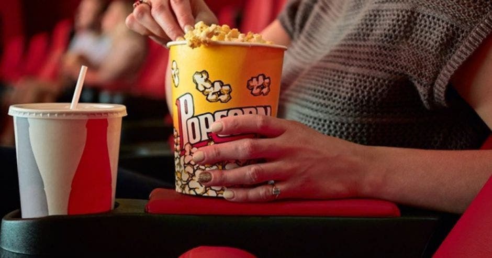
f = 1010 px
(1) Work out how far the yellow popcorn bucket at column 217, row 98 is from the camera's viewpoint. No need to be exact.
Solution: around 100 cm
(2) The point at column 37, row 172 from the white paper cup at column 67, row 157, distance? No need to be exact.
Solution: around 3 cm
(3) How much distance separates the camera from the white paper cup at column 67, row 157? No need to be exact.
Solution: around 97 cm
